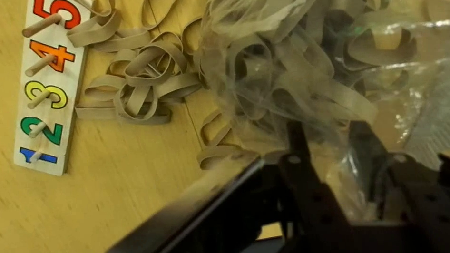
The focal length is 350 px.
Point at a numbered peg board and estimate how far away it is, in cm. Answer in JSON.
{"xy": [40, 150], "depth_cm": 38.7}
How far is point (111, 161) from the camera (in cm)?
41.2
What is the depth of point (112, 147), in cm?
40.2
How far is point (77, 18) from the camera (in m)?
0.321
